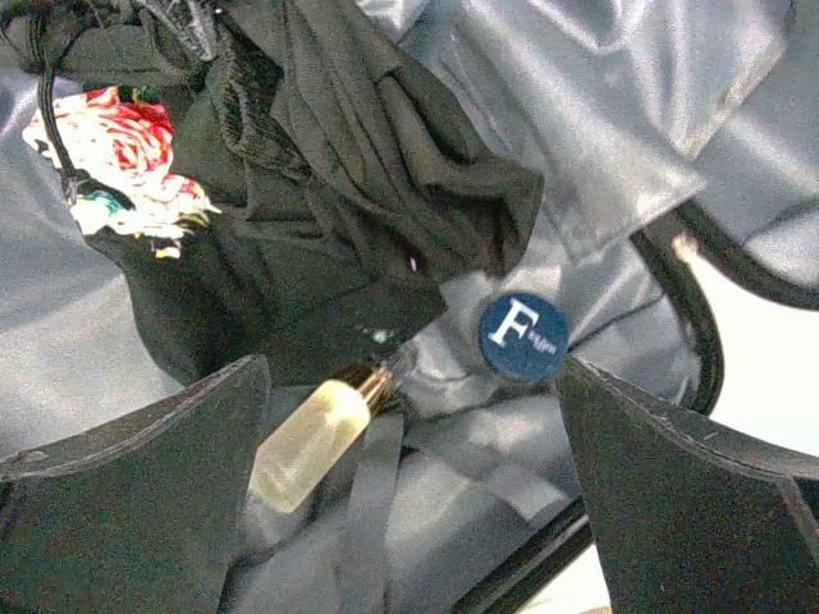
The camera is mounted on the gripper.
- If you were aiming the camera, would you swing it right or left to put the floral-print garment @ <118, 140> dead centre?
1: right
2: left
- 2
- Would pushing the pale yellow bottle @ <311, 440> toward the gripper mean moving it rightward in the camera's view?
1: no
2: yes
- 2
